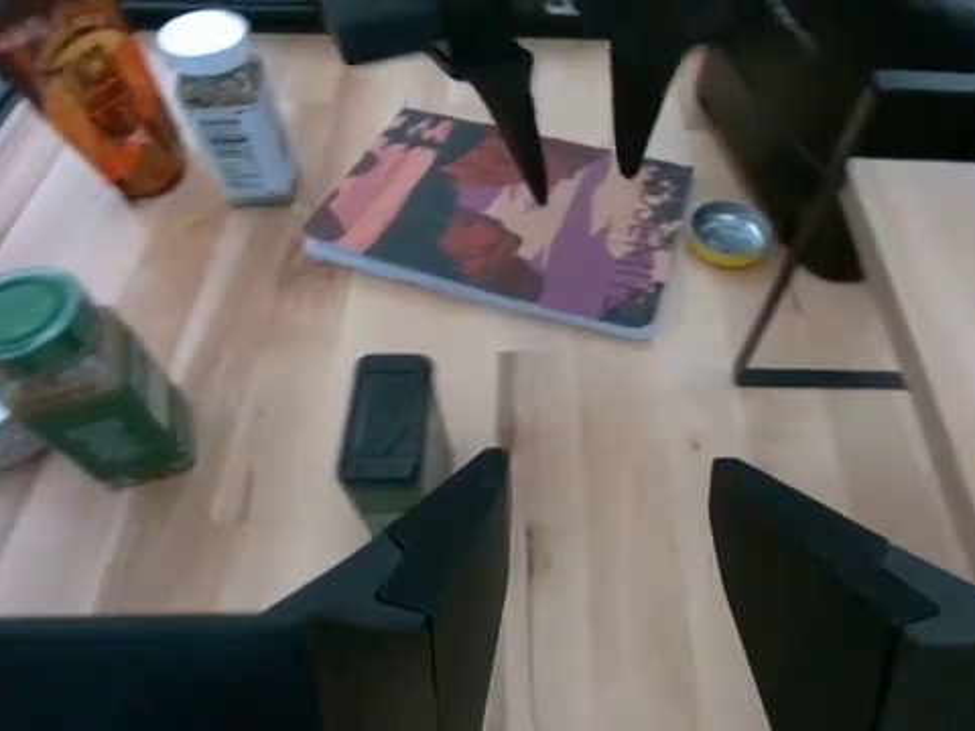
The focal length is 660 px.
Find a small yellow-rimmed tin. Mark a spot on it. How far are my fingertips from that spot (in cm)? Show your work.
Where the fingertips would meet: pixel (618, 481), depth ≈ 10.9 cm
Small yellow-rimmed tin: pixel (732, 232), depth ≈ 42.1 cm
Ahead = object depth - fingertip depth = 42.1 - 10.9 = 31.2 cm
Right of the fingertips ≈ 10.3 cm
Down from the fingertips ≈ -10.7 cm
Total distance = √(ahead² + right² + down²) = √(31.2² + 10.3² + (-10.7)²) = 34.6 cm
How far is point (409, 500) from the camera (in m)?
0.25
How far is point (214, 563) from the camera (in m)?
0.30
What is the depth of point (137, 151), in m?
0.41
